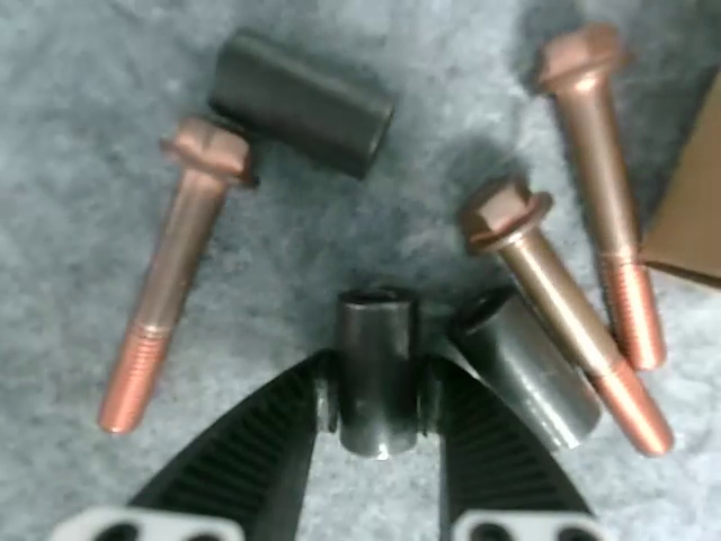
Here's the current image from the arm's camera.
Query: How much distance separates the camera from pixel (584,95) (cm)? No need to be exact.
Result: 9 centimeters
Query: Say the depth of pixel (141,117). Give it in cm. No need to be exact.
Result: 10 centimeters
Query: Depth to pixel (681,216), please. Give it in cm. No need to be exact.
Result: 10 centimeters
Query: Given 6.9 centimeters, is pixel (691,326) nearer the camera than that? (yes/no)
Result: no
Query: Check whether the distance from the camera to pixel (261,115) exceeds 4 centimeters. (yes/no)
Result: yes
